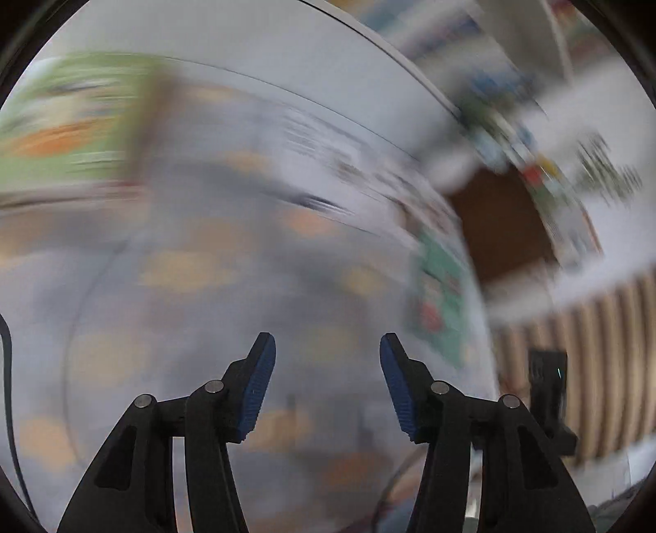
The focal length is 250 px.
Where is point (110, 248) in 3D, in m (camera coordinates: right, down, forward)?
(-0.159, -0.018, 0.136)

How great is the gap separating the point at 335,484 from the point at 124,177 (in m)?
0.334

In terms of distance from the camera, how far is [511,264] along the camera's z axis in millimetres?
478

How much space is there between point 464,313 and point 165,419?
0.512m

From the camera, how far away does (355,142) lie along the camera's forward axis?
1.347 ft

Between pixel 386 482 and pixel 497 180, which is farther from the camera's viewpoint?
pixel 497 180

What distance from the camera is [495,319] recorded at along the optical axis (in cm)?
141.9

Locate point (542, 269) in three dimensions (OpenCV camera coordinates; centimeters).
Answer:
(48.8, -0.9, 41.3)

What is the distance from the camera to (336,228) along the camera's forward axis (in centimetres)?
29.2

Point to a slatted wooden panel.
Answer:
(595, 389)

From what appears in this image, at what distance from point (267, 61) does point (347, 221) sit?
0.297 metres

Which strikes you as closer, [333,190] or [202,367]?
[202,367]

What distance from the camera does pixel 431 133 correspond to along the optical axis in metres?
0.491

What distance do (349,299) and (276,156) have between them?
18.8cm

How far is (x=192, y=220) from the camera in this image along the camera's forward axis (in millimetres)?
186

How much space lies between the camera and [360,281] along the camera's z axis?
0.286 meters

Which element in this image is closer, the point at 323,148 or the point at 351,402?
the point at 351,402

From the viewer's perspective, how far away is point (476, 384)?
405mm
